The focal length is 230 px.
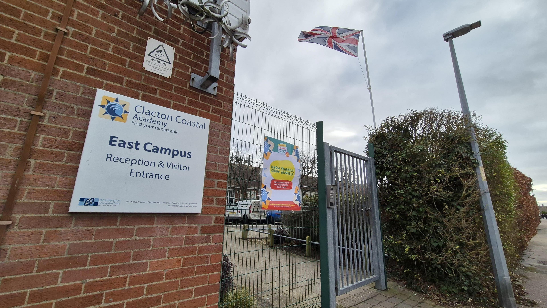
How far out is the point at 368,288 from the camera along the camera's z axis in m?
4.12

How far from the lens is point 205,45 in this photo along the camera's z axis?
2467 millimetres

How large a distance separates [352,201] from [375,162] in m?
1.34

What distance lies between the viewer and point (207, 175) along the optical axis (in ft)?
7.20

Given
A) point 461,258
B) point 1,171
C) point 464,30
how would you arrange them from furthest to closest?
1. point 464,30
2. point 461,258
3. point 1,171

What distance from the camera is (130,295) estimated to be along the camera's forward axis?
67.2 inches

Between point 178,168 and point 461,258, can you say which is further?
point 461,258

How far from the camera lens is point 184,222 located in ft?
6.61

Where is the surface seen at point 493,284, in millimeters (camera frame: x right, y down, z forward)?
(3567, 2109, 3758)

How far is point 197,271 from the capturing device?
203 centimetres

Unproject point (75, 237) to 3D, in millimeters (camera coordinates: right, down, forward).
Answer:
(-1339, 564, 1570)

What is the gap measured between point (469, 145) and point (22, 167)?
579 centimetres

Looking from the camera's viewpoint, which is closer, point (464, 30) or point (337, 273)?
point (337, 273)

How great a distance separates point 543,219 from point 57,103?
75961 millimetres

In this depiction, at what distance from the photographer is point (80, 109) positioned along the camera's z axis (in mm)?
1690

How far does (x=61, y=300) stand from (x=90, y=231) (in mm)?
426

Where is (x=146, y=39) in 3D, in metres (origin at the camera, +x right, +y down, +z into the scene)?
(-1.13, -1.02, 2.07)

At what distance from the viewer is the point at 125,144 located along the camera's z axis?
1.79 meters

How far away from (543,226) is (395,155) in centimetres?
3104

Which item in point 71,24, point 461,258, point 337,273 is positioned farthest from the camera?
point 461,258

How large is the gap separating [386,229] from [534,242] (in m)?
12.0

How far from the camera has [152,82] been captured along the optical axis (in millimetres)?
2021

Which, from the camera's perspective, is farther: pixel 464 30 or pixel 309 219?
pixel 464 30
